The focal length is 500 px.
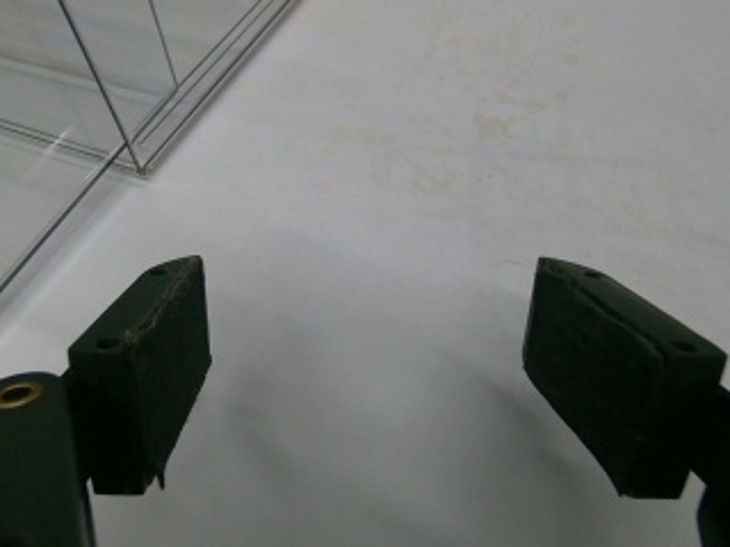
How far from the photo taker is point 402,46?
192 millimetres

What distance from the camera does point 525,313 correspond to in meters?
0.13

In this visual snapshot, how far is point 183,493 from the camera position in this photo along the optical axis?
102mm

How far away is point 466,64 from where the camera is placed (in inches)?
7.33

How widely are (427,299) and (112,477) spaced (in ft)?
0.28

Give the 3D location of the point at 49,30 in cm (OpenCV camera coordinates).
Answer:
(-13.2, -10.2, 19.6)

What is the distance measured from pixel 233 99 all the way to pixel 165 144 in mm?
32

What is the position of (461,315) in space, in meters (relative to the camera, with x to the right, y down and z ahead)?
(0.024, 0.011, 0.128)

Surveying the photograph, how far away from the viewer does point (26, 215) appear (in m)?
0.14

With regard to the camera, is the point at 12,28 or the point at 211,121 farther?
the point at 12,28

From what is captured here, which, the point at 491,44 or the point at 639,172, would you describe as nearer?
the point at 639,172

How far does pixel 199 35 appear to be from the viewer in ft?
0.64

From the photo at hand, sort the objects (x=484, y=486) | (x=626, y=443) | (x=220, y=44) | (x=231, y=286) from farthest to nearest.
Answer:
(x=220, y=44) > (x=231, y=286) > (x=484, y=486) > (x=626, y=443)

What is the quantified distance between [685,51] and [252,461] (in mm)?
208

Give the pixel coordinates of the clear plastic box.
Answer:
(14, 103)

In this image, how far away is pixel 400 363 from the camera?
12.0cm

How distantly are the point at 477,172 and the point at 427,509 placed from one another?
0.323ft

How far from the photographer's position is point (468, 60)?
7.40 inches
